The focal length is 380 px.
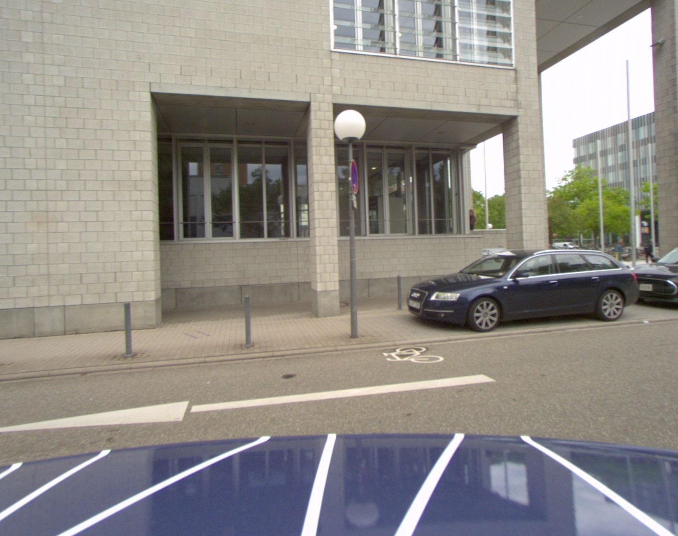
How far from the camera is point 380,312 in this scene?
959 cm

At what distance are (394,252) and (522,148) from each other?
174 inches

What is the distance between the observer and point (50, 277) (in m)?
7.01

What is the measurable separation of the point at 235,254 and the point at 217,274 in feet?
2.37

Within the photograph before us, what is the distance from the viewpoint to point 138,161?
7.25 meters

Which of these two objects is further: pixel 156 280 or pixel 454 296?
pixel 156 280

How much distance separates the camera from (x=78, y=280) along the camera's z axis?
23.4 ft

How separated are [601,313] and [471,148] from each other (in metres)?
6.65

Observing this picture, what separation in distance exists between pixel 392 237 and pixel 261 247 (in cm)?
419

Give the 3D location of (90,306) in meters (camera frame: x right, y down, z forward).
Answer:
(-4.77, 0.72, 7.20)

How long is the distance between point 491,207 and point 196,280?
30.5 metres

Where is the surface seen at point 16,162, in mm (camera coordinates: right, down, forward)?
(-5942, -1951, 6745)

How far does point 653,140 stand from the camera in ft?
37.3

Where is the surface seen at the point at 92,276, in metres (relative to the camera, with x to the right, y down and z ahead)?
(-4.74, 0.16, 7.19)

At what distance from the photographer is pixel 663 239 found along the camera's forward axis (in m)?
11.4

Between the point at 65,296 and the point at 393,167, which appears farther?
the point at 393,167

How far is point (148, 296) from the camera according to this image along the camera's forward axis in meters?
7.40

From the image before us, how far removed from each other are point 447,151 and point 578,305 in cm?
682

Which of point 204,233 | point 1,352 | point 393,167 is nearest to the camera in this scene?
point 1,352

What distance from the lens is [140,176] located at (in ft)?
23.9

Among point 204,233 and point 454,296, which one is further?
point 204,233

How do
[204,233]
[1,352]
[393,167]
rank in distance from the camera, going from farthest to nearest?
[393,167], [204,233], [1,352]

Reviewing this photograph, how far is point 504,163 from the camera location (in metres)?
9.96
